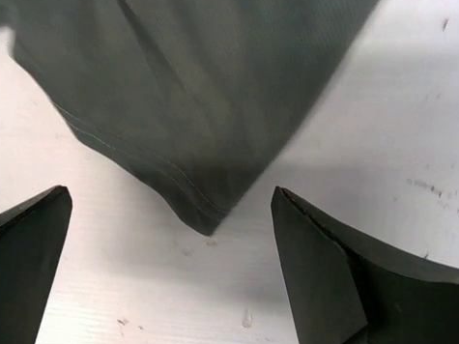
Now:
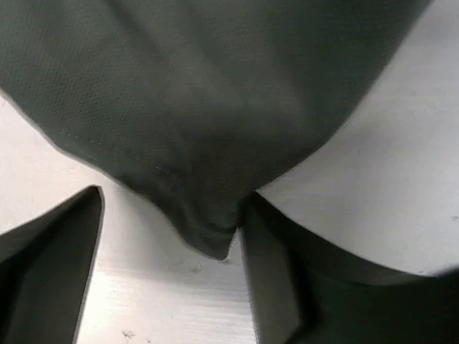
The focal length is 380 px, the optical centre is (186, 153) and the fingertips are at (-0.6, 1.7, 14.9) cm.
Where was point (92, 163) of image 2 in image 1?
[105, 153]
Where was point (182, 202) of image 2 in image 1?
[182, 186]
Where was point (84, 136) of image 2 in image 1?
[104, 127]
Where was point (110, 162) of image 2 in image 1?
[123, 152]
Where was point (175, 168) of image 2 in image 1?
[177, 160]
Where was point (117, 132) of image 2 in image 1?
[131, 127]
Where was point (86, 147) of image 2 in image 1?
[104, 136]
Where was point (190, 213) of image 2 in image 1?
[191, 193]
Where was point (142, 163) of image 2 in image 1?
[149, 154]
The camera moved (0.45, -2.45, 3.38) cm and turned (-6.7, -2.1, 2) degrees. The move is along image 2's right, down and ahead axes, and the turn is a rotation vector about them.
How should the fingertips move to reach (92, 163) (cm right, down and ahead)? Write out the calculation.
In image 1: (105, 153)
Lens distortion: small
With the camera's turn undone = (105, 153) rotated by (6.7, 2.1, -2) degrees = (118, 111)
Disparity in y = 111 - 163 = -52 px
Pixels from centre = 111 - 153 = -42 px
Depth = (focal length × move down - pixels from centre × move ahead) / disparity = (380 × (-2.45) - (-42) × 3.38) / (-52) = (-931 - (-141.96)) / (-52) = -789.04 / (-52) = 15.2 cm
Right of the camera = (x - centre x) × depth / focal length = (92 - 186) × 15.2 / 380 = -3.8 cm
Down from the camera = (y - centre y) × depth / focal length = (163 - 153) × 15.2 / 380 = 0.4 cm
Offset = (right, down, depth) - fingertips = (-3.8, 0.4, 15.2) - (-0.6, 1.7, 14.9) = (-3.2, -1.3, 0.3) cm
Between the fingers? maybe
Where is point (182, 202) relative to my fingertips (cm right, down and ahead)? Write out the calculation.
In image 1: (182, 186)
Lens distortion: small
With the camera's turn undone = (182, 186) rotated by (6.7, 2.1, -2) degrees = (196, 141)
Disparity in y = 141 - 202 = -61 px
Pixels from centre = 141 - 153 = -12 px
Depth = (focal length × move down - pixels from centre × move ahead) / disparity = (380 × (-2.45) - (-12) × 3.38) / (-61) = (-931 - (-40.56)) / (-61) = -890.44 / (-61) = 14.6 cm
Right of the camera = (x - centre x) × depth / focal length = (182 - 186) × 14.6 / 380 = -0.2 cm
Down from the camera = (y - centre y) × depth / focal length = (202 - 153) × 14.6 / 380 = 1.9 cm
Offset = (right, down, depth) - fingertips = (-0.2, 1.9, 14.6) - (-0.6, 1.7, 14.9) = (0.4, 0.2, -0.3) cm
Between the fingers? yes
